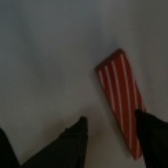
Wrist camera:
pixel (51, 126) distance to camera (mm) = 184
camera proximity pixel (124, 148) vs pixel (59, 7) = pixel (59, 7)
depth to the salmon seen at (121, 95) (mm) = 180
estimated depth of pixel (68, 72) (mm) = 175
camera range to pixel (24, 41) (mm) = 165
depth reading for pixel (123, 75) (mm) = 176
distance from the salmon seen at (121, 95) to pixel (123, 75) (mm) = 13
